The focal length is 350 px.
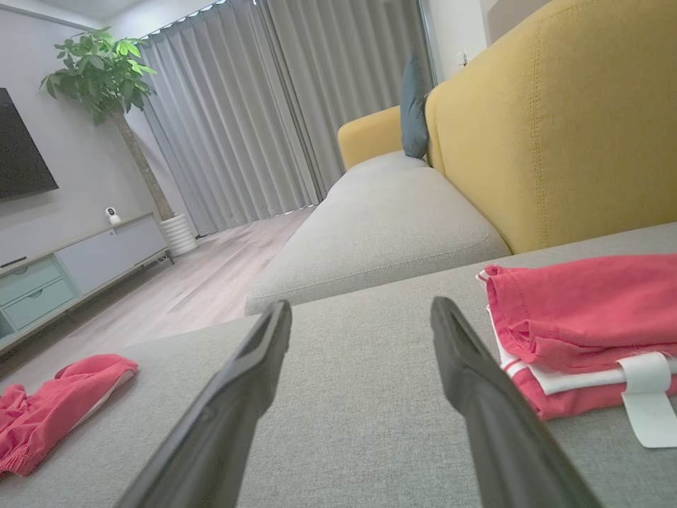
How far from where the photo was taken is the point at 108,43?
3.053 m

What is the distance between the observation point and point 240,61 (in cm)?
361.7

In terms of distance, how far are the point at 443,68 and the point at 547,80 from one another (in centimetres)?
258.4

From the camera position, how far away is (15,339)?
1864 mm

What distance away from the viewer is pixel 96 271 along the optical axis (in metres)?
2.458

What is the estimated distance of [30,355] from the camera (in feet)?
6.582

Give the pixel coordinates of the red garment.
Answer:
(10, 424)

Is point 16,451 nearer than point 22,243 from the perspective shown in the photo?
Yes

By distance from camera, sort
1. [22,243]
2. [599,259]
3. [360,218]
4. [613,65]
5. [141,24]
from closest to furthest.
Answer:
1. [599,259]
2. [613,65]
3. [360,218]
4. [22,243]
5. [141,24]

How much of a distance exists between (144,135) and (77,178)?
1083 mm

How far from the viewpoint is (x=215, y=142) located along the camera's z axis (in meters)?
3.902

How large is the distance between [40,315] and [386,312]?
244.3 cm

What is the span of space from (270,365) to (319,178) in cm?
389.1

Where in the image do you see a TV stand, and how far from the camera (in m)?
(31, 282), 2.043 m

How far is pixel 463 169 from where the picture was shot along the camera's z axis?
1025 millimetres

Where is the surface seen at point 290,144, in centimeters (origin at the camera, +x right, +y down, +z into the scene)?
(-49.8, -114.4, 380.0)

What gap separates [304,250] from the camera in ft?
2.736

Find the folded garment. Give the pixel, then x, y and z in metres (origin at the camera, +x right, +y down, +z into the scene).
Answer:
(639,317), at (0.200, 0.041, 0.215)

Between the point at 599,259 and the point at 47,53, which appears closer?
the point at 599,259

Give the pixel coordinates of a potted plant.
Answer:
[109,78]

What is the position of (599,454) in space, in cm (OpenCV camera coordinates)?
(14.3, 10.9, 17.1)
